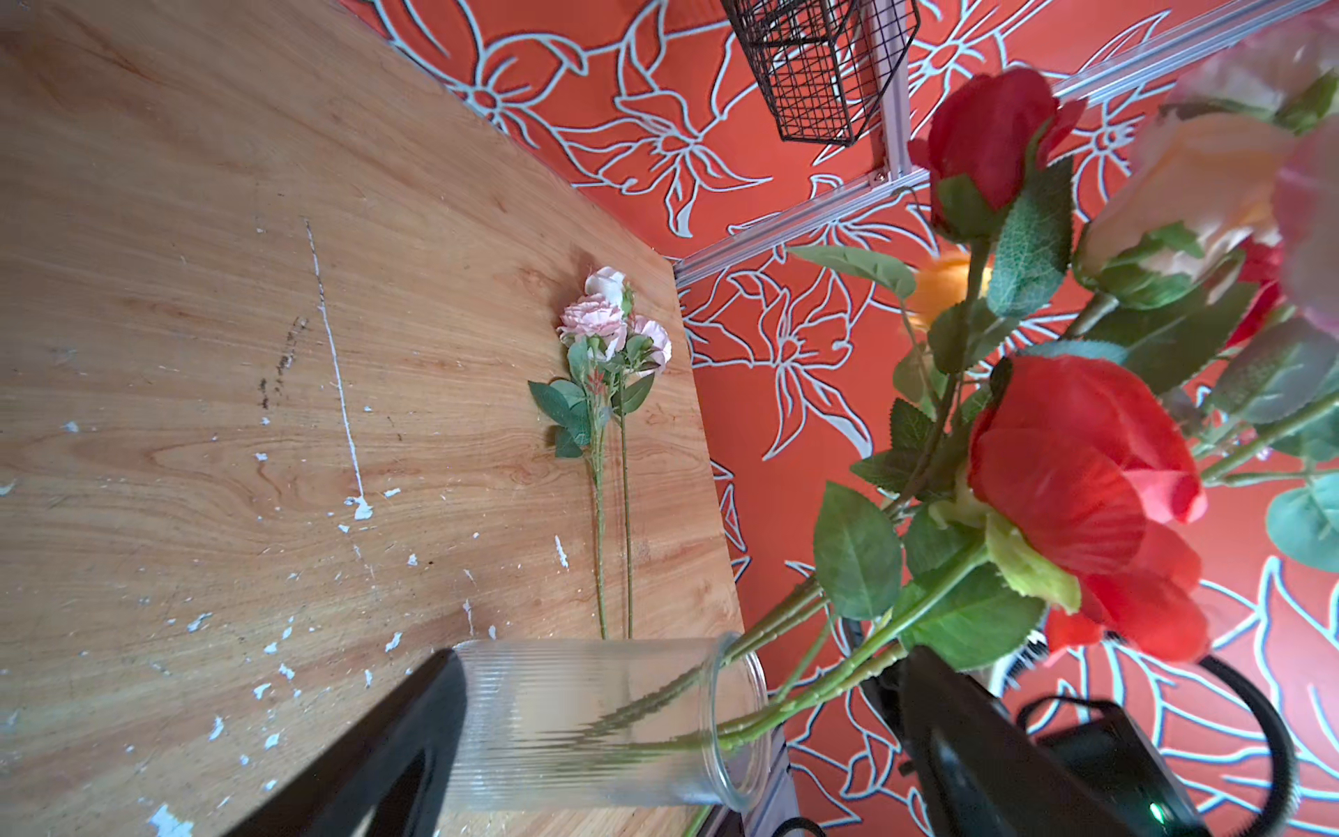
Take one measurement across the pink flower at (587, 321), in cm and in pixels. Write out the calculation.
Actual size ≈ 7.0 cm
Edge pixels: (565, 309), (625, 341)
Apparent size = √((625 - 565)² + (341 - 309)²) = 68 px
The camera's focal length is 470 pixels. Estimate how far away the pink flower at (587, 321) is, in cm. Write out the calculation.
Depth = focal length · actual size / apparent size = 470 · 7.0 / 68 = 48.4 cm
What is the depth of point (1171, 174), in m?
0.15
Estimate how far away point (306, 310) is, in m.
0.29
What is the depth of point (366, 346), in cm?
31.3
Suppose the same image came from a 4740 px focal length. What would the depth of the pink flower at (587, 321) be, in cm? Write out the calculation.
Depth = focal length · actual size / apparent size = 4740 · 7.0 / 68 = 487.9 cm
